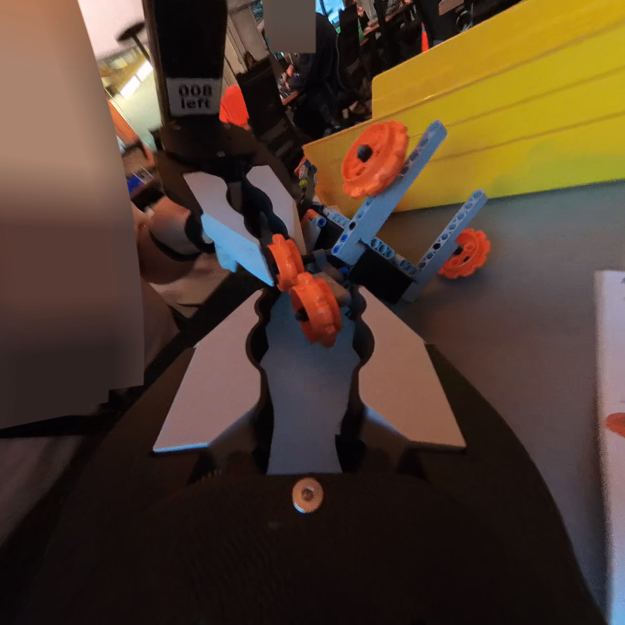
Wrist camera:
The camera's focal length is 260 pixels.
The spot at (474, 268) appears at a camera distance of 19 cm.
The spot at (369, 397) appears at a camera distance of 7 cm.
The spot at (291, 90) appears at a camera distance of 268 cm.
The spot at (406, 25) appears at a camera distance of 452 cm.
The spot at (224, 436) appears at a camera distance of 6 cm.
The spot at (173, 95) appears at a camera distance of 19 cm.
